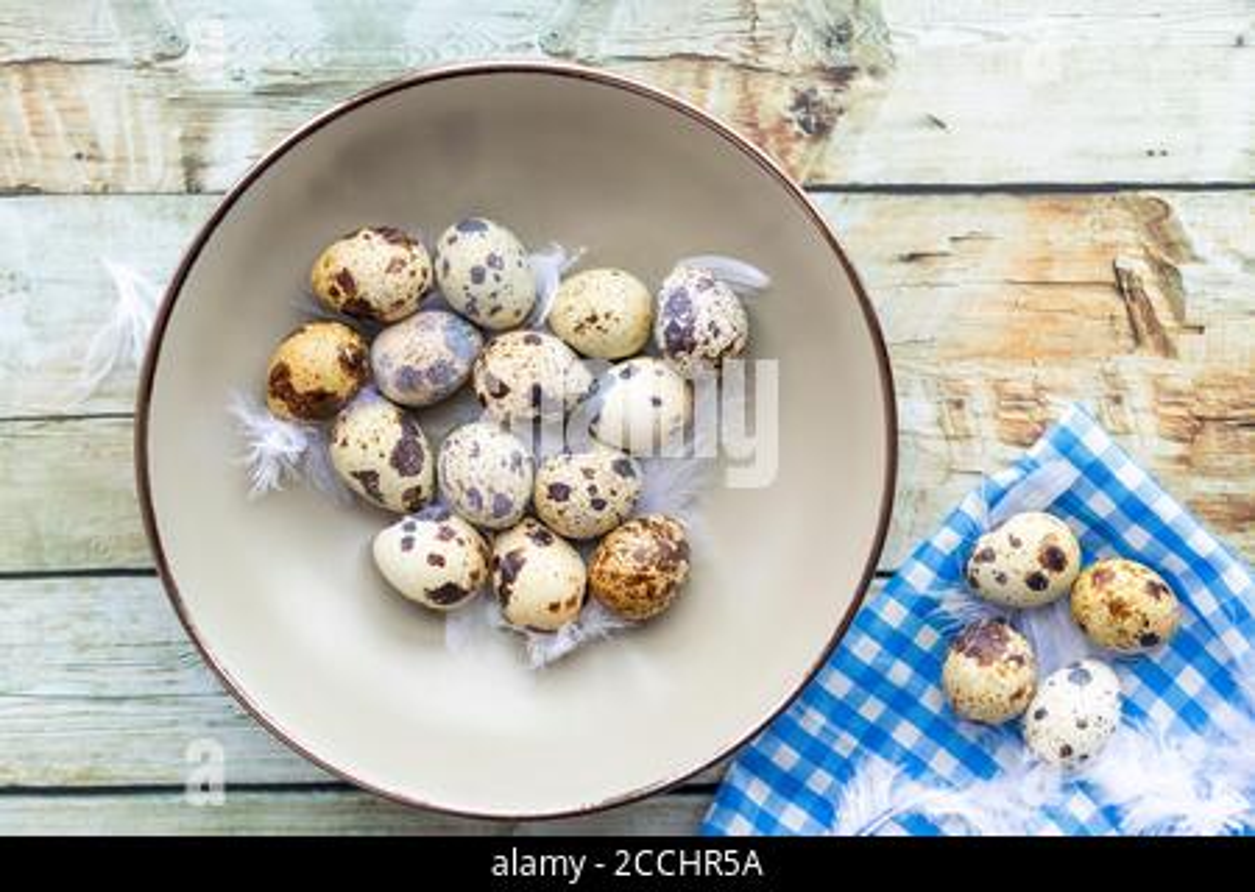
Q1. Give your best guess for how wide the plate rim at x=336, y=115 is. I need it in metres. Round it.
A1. 0.20

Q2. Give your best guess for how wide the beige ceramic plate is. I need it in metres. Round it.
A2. 0.20

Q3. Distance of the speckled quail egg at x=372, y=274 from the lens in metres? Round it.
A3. 0.67

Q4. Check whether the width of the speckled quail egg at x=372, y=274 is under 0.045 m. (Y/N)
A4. Y.

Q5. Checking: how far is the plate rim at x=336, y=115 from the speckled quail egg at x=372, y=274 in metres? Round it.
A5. 0.04

